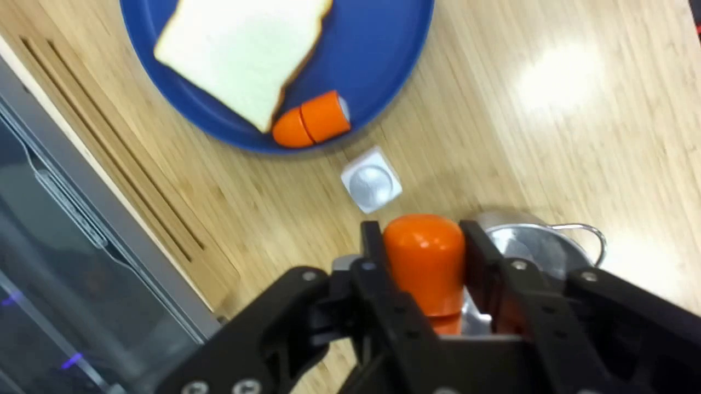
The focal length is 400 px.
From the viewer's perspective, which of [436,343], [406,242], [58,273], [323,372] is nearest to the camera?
[436,343]

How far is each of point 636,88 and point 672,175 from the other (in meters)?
0.079

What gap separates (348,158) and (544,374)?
11.35 inches

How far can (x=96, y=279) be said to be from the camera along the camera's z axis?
325 millimetres

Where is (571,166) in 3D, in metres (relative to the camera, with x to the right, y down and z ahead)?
(0.183, -0.028, 0.333)

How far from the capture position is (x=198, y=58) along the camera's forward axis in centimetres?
32.1

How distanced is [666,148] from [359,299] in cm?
33.4

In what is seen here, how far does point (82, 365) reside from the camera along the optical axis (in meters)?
0.357

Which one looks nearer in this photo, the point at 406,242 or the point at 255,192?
the point at 406,242

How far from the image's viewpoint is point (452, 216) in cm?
35.9

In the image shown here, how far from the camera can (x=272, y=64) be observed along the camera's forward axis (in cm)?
31.6

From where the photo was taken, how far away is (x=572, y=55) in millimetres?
309

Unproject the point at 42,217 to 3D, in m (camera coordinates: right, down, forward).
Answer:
(-0.237, 0.014, 0.309)

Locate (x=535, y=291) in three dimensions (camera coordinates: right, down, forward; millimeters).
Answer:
(49, 25, 107)

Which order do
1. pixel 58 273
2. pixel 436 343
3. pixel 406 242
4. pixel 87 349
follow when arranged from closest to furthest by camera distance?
1. pixel 436 343
2. pixel 406 242
3. pixel 58 273
4. pixel 87 349

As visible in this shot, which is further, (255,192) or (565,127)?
(255,192)

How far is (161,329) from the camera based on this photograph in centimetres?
33.0

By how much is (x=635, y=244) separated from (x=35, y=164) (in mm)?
478

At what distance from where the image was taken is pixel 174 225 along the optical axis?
1.164 feet

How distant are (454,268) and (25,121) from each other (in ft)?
0.995

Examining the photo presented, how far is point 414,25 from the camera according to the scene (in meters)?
0.313

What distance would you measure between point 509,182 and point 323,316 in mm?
273

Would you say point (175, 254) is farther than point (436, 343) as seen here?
Yes
